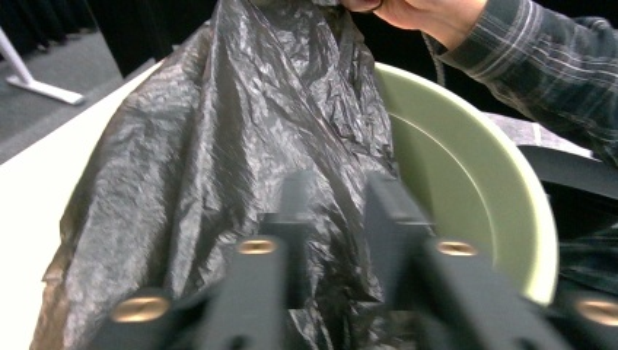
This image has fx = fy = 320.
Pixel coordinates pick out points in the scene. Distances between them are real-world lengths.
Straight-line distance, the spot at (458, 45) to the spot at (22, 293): 474 mm.
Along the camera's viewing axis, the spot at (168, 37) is 1569 mm out.
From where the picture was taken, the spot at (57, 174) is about 409 mm away.
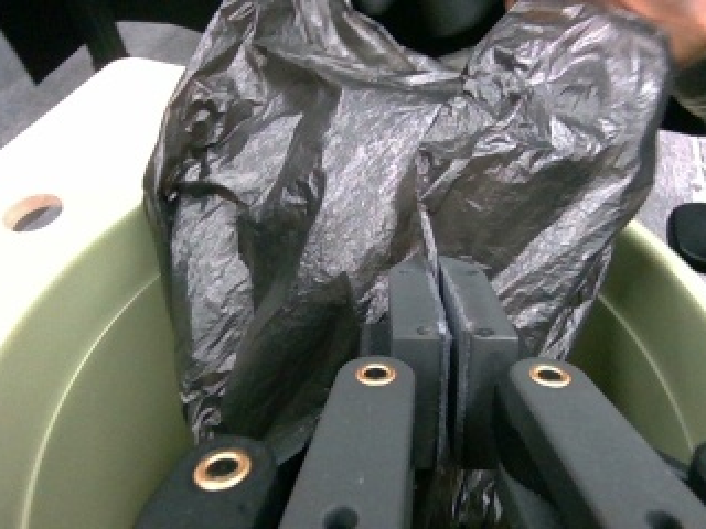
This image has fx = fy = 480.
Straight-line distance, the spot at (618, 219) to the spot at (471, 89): 60 mm.
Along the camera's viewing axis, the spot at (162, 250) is 159 mm out.
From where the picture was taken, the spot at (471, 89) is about 147 mm away.
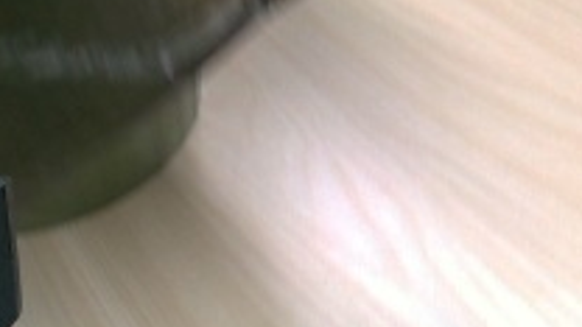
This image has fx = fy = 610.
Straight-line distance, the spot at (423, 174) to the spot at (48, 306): 167 mm.
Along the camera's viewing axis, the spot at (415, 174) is 276 mm out.
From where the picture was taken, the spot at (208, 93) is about 307 mm away.
